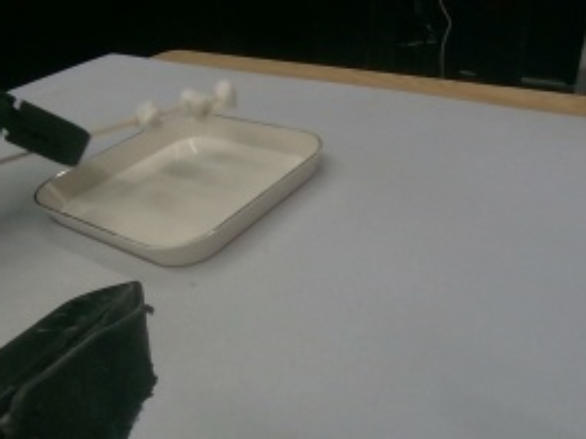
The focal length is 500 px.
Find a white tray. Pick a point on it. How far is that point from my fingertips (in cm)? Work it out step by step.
Where the fingertips would meet: at (379, 303), depth ≈ 11.2 cm
White tray: at (163, 197), depth ≈ 33.0 cm
Ahead = object depth − fingertip depth = 33.0 − 11.2 = 21.8 cm
Right of the fingertips ≈ -12.6 cm
Down from the fingertips ≈ -5.7 cm
Straight-line distance = √(ahead² + right² + down²) = √(21.8² + (-12.6)² + (-5.7)²) = 25.8 cm
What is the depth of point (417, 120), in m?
0.398
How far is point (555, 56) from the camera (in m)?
1.599
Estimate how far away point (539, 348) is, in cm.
20.6
